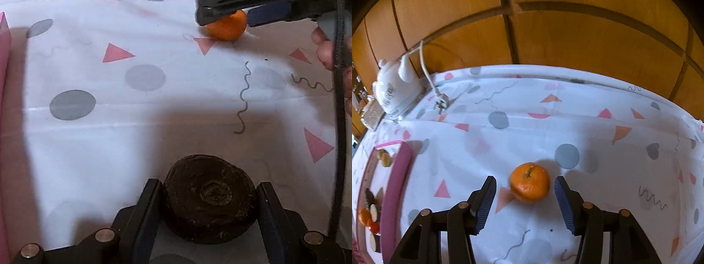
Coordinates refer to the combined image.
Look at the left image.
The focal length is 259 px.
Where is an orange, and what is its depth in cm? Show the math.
Position in the image: (230, 27)
Endpoints: (208, 38), (247, 21)
Size in the image = √((247 − 208)² + (38 − 21)²) = 43 px
Physical size ≈ 4.1 cm
Depth = focal length × physical size / size in the image = 259 × 4.1 / 43 = 24.7 cm
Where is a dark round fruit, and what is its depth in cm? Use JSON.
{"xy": [210, 215], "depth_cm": 9.9}
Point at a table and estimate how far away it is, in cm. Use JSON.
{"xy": [134, 129], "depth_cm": 14.8}
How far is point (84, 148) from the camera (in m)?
0.130
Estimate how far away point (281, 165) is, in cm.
15.3
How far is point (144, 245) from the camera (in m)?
0.079
